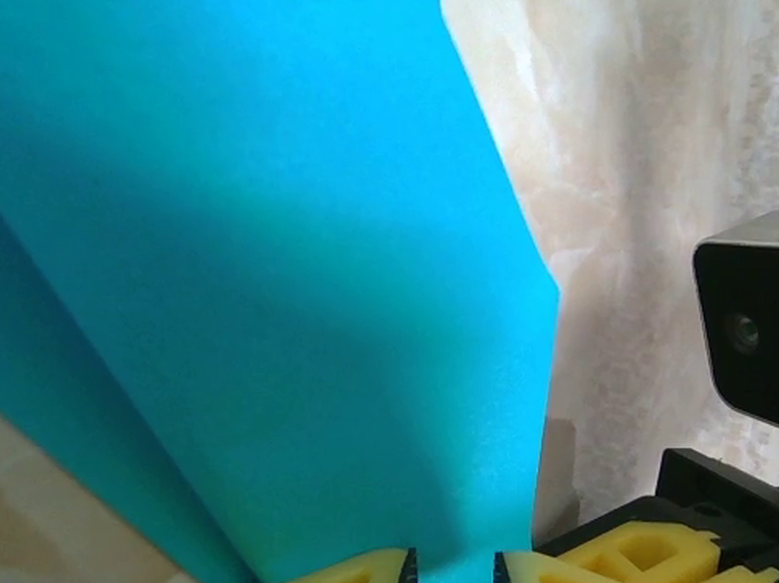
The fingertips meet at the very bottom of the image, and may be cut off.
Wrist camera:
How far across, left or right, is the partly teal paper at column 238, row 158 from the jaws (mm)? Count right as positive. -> -23
